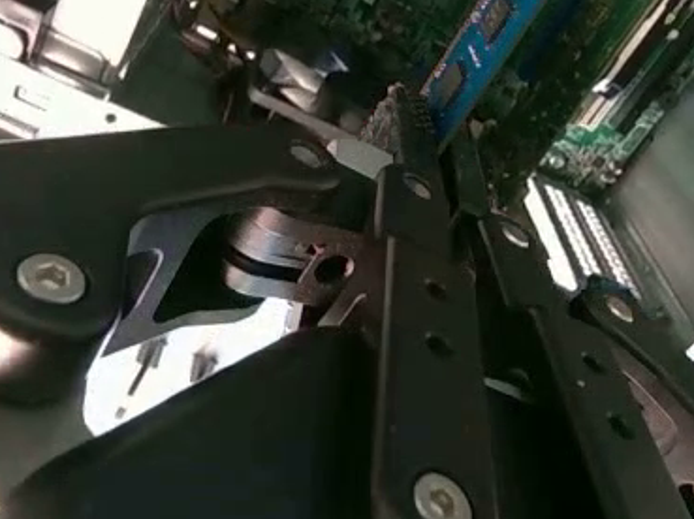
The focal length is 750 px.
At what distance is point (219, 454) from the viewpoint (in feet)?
0.23

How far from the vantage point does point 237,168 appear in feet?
0.35

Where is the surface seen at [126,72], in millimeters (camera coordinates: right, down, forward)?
(-73, -62, 244)

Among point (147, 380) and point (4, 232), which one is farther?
point (147, 380)

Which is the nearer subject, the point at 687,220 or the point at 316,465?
the point at 316,465

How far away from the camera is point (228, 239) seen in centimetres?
11.3

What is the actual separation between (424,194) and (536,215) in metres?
0.25

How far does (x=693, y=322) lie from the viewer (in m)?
0.33

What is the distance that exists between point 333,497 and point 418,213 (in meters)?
0.06

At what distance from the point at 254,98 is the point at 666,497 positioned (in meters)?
0.18

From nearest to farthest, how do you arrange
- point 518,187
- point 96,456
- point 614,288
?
point 96,456 → point 614,288 → point 518,187

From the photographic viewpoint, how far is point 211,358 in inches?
19.83

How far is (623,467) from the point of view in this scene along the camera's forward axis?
81 millimetres

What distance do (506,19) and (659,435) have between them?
0.09 metres

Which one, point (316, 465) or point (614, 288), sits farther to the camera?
point (614, 288)

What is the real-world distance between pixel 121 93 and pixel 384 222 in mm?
149

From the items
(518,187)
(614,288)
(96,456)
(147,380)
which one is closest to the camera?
(96,456)

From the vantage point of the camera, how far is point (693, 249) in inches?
13.54

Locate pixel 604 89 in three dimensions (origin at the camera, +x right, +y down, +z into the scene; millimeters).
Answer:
(110, -73, 310)

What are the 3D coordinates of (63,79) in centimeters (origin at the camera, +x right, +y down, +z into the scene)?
(-8.5, -5.4, 22.0)

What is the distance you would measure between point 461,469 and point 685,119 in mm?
361

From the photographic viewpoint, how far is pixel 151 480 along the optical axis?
0.216 feet

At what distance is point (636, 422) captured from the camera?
3.53 inches
